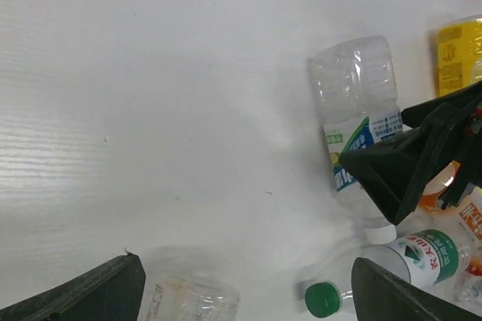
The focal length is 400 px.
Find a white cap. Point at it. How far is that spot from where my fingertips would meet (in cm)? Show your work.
Where the fingertips would meet: pixel (245, 264), depth ≈ 14.9 cm
White cap: pixel (380, 234), depth ≈ 44.5 cm
Forward = object depth - fingertip depth = 44.5 - 14.9 = 29.6 cm
Right of the fingertips ≈ 14.2 cm
Down from the fingertips ≈ 0.0 cm
Straight-line distance = √(forward² + right² + down²) = √(29.6² + 14.2² + 0.0²) = 32.8 cm
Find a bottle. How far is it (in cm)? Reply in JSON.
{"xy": [351, 69], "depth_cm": 41.4}
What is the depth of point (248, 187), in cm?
35.8
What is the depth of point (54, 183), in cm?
27.0
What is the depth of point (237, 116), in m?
0.35
